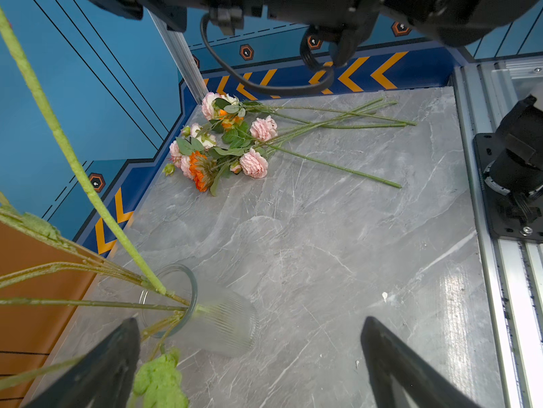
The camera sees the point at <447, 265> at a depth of 15 in.
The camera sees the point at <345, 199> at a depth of 18 in.
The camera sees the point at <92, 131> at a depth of 19 in.
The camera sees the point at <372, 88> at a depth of 26 in.
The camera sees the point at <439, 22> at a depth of 4 in.
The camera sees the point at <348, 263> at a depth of 16 in.
